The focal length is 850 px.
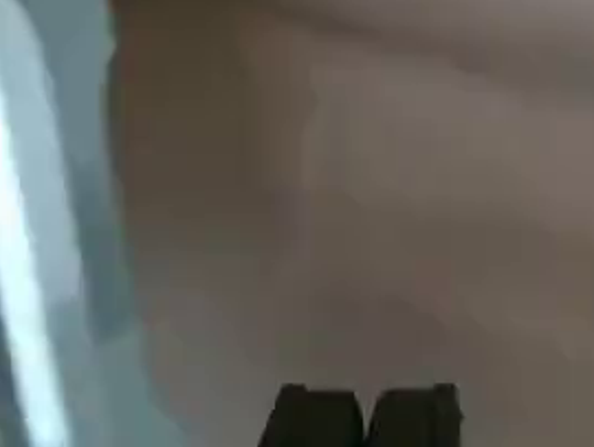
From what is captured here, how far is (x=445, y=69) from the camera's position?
36.0 cm

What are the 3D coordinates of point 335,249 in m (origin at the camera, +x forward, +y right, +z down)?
(0.409, 0.019, 0.012)

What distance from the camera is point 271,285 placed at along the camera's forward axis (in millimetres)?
427

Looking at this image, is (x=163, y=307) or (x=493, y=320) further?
(x=163, y=307)

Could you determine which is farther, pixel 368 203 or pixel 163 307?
pixel 163 307

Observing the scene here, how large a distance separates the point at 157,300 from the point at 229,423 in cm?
7.7

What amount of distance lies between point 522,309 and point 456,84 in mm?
111

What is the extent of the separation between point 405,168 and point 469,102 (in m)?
0.043

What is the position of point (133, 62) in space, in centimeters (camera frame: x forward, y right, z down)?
(40.6, -7.5, -7.5)

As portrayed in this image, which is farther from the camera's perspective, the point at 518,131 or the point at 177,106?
the point at 177,106

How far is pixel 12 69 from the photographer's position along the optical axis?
13.5 centimetres

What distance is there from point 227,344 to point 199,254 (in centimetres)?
5.0

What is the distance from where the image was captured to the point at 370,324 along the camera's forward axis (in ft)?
1.374

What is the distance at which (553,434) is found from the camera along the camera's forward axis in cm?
41.0

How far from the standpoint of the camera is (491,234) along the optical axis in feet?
1.252

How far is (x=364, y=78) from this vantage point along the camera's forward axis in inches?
14.69

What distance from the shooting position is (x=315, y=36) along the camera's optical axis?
1.224ft

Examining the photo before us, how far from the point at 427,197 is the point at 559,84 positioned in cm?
7.9

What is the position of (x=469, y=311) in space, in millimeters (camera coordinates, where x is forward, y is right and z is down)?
(399, 82, 41)

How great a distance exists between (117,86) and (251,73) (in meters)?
0.068

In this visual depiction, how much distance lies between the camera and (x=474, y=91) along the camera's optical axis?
1.180ft
